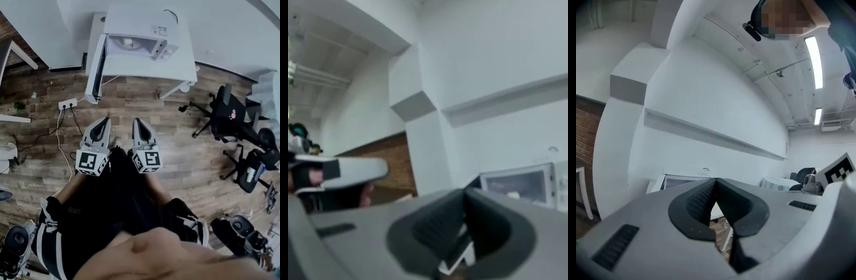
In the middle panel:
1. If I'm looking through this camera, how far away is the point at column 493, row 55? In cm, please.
70.0 centimetres
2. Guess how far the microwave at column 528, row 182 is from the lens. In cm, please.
42.6 centimetres
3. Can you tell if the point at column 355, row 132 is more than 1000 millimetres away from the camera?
yes
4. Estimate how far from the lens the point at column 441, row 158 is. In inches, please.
38.5 inches
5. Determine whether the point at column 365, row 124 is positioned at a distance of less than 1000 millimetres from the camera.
no
